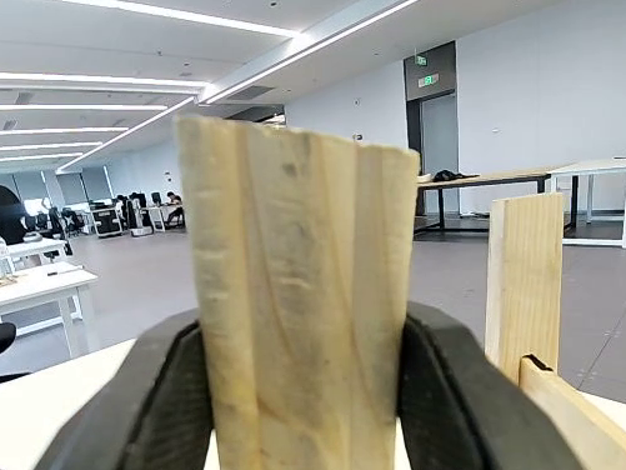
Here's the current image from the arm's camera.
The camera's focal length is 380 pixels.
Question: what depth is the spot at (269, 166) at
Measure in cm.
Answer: 7.0 cm, roughly.

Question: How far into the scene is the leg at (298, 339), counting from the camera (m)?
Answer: Its depth is about 0.073 m.

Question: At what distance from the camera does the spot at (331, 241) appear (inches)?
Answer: Somewhere near 2.8 in.

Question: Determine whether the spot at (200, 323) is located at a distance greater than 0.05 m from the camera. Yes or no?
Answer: yes

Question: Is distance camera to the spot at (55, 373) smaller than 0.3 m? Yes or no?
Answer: no

